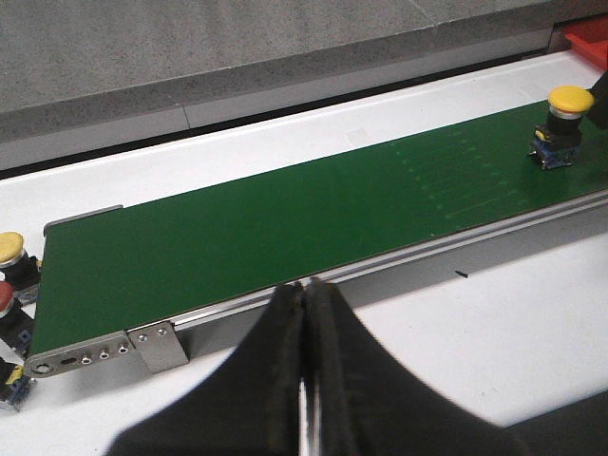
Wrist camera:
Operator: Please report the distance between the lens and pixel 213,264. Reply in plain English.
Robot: Pixel 213,264 has a depth from the camera of 16.4 in.
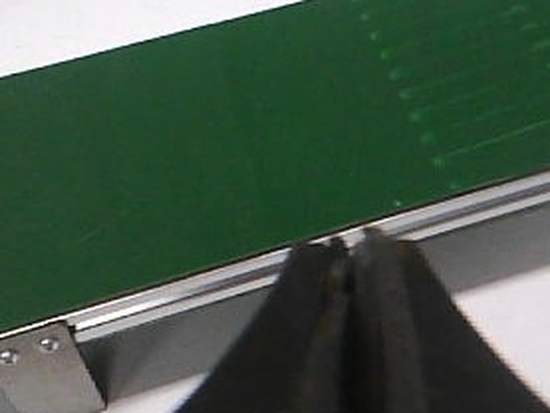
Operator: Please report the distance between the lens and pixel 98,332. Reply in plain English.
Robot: Pixel 98,332 has a depth from the camera of 16.0 in.
